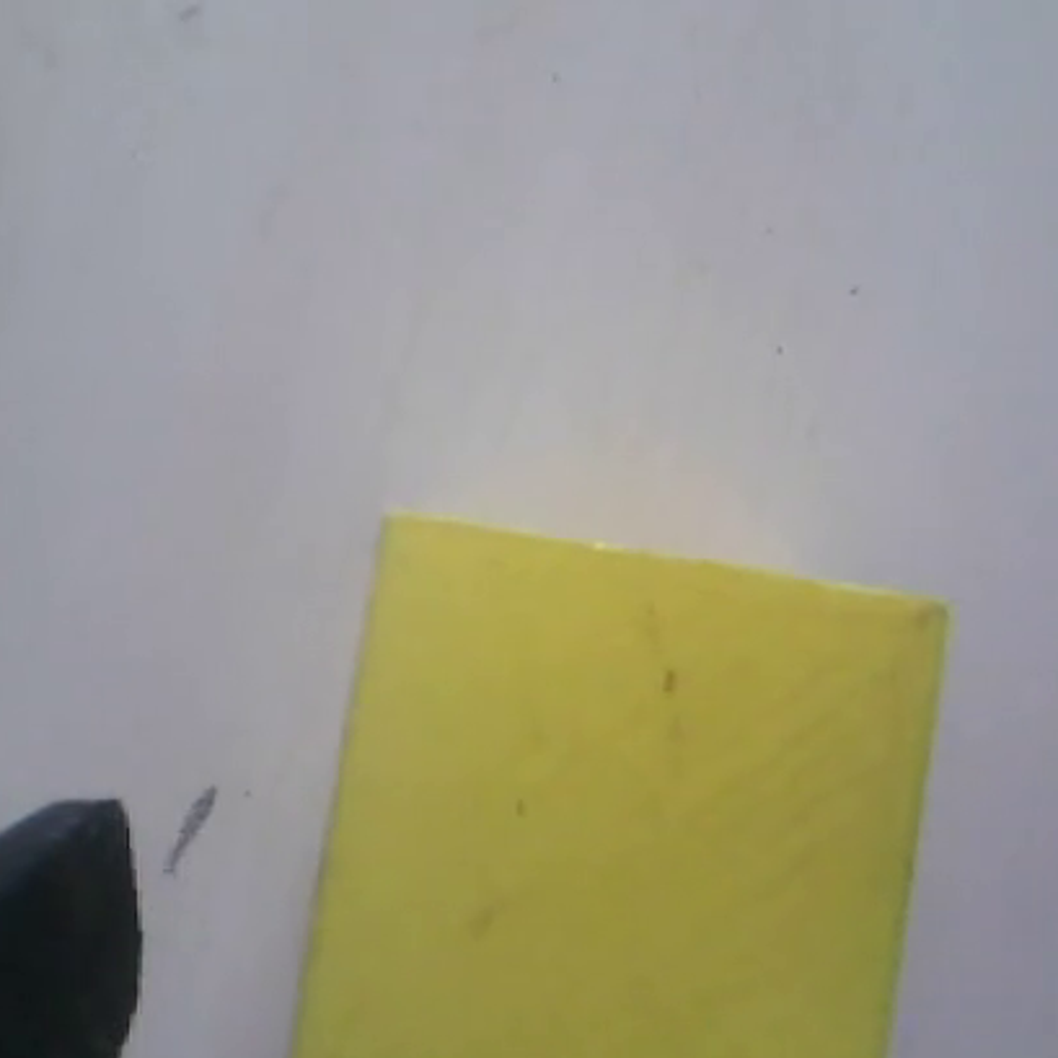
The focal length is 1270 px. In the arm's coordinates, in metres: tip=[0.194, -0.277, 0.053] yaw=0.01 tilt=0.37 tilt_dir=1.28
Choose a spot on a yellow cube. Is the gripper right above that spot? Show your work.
Yellow cube: pixel (614, 891)
Going straight down, the gripper lands at: (634, 888)
Gap right in the picture ≈ -0.002 m
Gap up in the picture ≈ 0.000 m
Picture right, in the arm's axes = (cos(yaw), sin(yaw)) = (cos(0.01), sin(0.01)) = (1.000, 0.010)
Picture up, in the arm's axes = (-sin(yaw), cos(yaw)) = (-0.010, 1.000)
Move = gap right × picture right + gap up × picture up = -0.002 × (1.000, 0.010) + 0.000 × (-0.010, 1.000) = (-0.002, 0.000) m
Target = tip + move = (0.194, -0.277) + (-0.002, 0.000) = (0.192, -0.277) m
Distance to move = √((-0.002)² + 0.000²) = 0.002 m
Lined up (within 0.02 m)? 0.002 < 0.02, so yes
